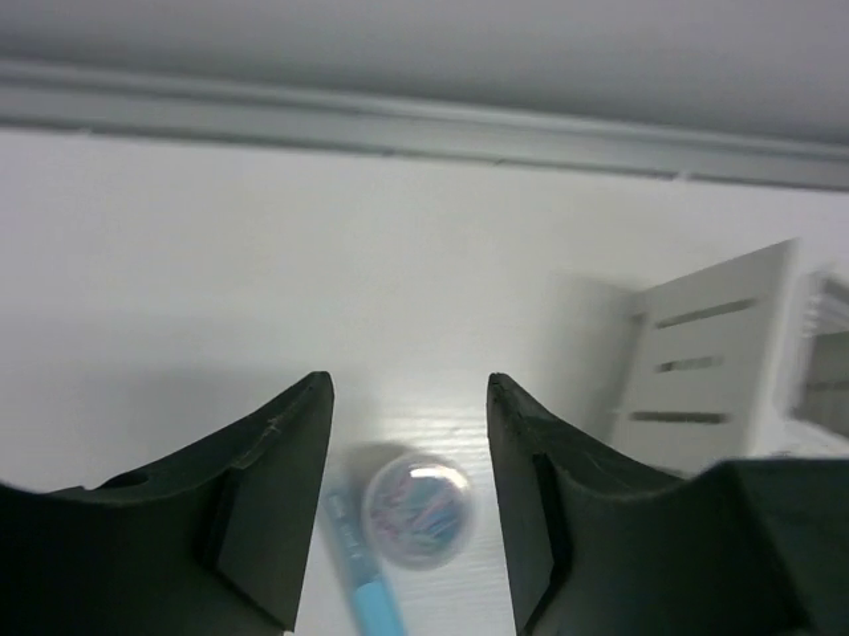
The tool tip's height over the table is 178 mm.
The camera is 326 mm above the table.
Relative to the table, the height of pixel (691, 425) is 86 mm.
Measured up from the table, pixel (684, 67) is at 30 mm.
